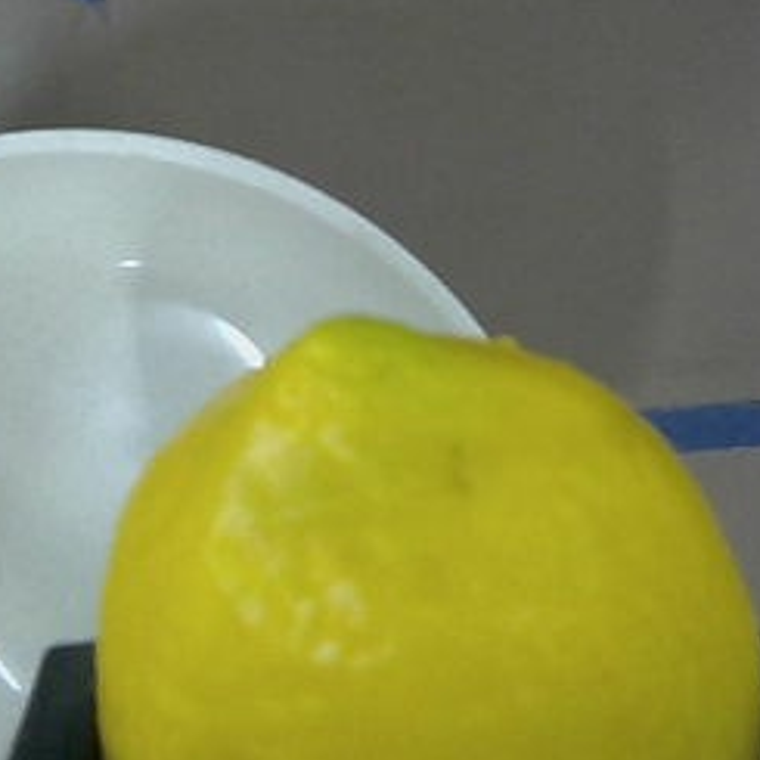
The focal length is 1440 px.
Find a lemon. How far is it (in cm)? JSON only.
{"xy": [432, 662], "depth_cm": 12.6}
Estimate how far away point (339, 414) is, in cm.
13.9
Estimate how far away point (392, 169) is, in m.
0.282
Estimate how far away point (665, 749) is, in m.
0.131
